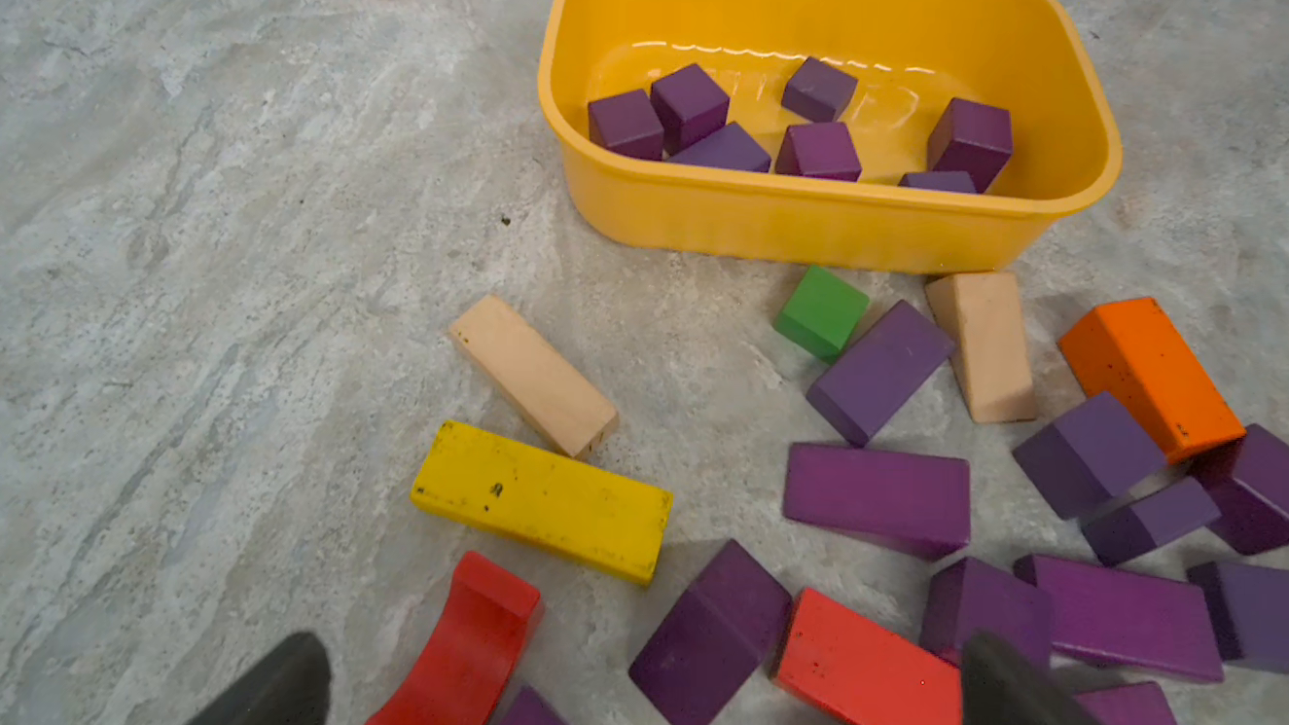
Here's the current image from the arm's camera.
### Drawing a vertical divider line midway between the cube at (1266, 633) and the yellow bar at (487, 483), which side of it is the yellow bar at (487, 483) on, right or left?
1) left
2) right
1) left

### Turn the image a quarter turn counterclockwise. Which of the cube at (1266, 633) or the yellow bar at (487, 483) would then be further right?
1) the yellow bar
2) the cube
2) the cube

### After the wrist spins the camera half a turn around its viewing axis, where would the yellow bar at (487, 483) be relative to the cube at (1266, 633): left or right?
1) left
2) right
2) right

